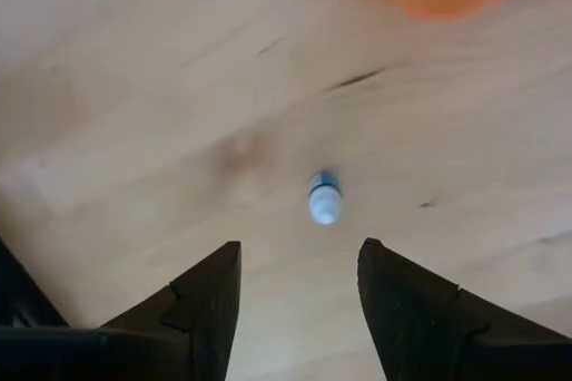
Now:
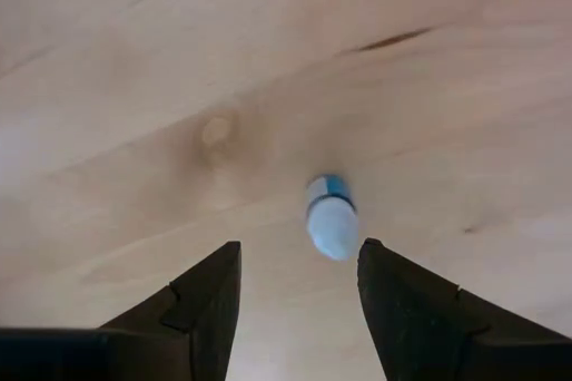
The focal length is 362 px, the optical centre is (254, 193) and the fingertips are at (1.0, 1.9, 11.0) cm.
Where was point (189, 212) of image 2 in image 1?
[223, 205]
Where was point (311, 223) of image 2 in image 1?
[310, 205]
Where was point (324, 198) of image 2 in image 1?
[319, 187]
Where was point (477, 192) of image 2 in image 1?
[431, 176]
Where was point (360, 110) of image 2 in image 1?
[342, 125]
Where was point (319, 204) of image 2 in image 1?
[315, 191]
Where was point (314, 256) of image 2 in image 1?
[316, 231]
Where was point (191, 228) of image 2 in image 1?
[225, 217]
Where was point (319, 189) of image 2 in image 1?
[316, 181]
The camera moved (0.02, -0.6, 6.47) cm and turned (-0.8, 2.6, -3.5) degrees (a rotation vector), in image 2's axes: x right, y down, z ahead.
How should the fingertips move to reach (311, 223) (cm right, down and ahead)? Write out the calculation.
In image 1: (310, 205)
Lens distortion: small
With the camera's turn undone = (310, 205) rotated by (0.8, -2.6, 3.5) degrees = (293, 203)
Parallax in y = 203 - 223 = -20 px
Pixels from centre = 203 - 193 = 10 px
Depth = (focal length · move down - pixels from centre · move ahead) / parallax = (362 · (-0.6) - 10 · 6.47) / (-20) = (-217.2 - 64.7) / (-20) = -281.9 / (-20) = 14.1 cm
Right of the camera = (x - centre x) · depth / focal length = (311 - 254) · 14.1 / 362 = 2.2 cm
Down from the camera = (y - centre y) · depth / focal length = (223 - 193) · 14.1 / 362 = 1.2 cm
Offset = (right, down, depth) - fingertips = (2.2, 1.2, 14.1) - (1.0, 1.9, 11.0) = (1.2, -0.7, 3.1) cm
Between the fingers? no
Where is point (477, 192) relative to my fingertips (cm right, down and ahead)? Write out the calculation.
In image 1: (431, 176)
Lens distortion: small
With the camera's turn undone = (431, 176) rotated by (0.8, -2.6, 3.5) degrees = (412, 181)
Parallax in x = 412 - 477 = -65 px
Pixels from centre = 412 - 254 = 158 px
Depth = (focal length · move right - pixels from centre · move ahead) / parallax = (362 · 0.02 - 158 · 6.47) / (-65) = (7.24 - 1022.26) / (-65) = -1015.02 / (-65) = 15.6 cm
Right of the camera ≈ 9.8 cm
Down from the camera ≈ 0.0 cm
Offset = (right, down, depth) - fingertips = (9.8, 0.0, 15.6) - (1.0, 1.9, 11.0) = (8.8, -1.9, 4.6) cm
Between the fingers? no
